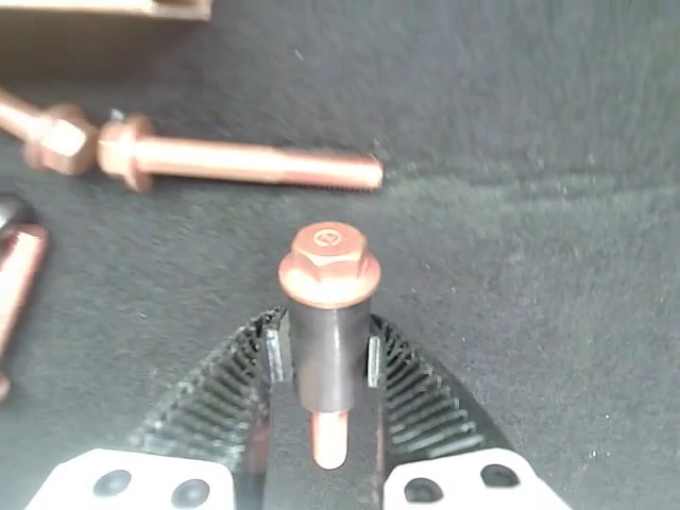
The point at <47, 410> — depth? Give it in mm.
Approximately 188 mm.

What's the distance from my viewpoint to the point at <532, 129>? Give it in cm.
14 cm, roughly.

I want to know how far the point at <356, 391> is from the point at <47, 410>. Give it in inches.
roughly 5 in

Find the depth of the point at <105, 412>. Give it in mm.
I'd estimate 187 mm.

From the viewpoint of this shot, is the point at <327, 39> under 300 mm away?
Yes

